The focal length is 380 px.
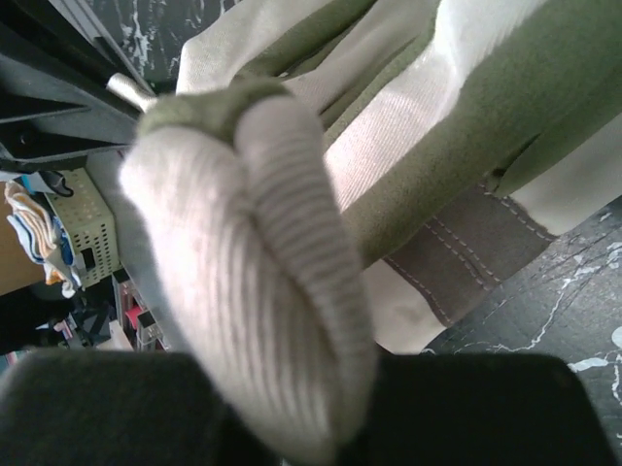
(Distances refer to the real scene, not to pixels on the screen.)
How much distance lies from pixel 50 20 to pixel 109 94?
0.040m

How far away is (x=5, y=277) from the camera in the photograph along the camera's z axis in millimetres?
1060

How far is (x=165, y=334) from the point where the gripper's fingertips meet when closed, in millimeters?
683

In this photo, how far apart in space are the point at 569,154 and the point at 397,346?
145 millimetres

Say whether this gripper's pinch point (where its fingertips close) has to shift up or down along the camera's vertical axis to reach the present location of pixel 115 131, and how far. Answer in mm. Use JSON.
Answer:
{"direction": "up", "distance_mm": 71}

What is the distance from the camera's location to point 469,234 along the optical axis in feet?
0.575

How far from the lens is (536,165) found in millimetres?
140

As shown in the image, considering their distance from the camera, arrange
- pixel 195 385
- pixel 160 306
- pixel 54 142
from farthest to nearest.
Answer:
pixel 160 306, pixel 54 142, pixel 195 385

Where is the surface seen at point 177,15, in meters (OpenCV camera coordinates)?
(-0.108, -0.178, 0.302)

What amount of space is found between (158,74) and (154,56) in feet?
0.052

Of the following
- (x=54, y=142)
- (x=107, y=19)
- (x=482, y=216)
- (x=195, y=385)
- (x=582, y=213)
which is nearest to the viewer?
(x=195, y=385)

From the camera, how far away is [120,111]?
0.567ft

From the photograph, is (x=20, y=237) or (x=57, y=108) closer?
(x=57, y=108)

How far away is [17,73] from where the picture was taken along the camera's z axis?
0.161m

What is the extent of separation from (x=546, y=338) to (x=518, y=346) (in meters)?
0.015

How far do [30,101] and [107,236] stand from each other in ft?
2.007

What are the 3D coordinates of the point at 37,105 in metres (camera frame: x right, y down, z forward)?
(-0.127, -0.061, 0.174)

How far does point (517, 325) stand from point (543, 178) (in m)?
0.074

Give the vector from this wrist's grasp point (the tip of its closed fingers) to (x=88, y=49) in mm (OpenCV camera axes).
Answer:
(-100, -106, 24)

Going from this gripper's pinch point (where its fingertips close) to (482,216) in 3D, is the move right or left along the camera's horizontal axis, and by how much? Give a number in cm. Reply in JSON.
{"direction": "right", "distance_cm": 7.8}

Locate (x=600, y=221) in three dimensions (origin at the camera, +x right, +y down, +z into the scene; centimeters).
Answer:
(10.7, -0.6, 13.9)

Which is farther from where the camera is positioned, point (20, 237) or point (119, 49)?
point (20, 237)

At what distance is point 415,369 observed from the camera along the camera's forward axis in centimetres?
3.3

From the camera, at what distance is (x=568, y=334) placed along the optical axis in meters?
0.163

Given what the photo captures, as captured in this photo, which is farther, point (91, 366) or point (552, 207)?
point (552, 207)

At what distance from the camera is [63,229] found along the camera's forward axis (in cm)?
66.1

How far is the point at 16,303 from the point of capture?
216.9cm
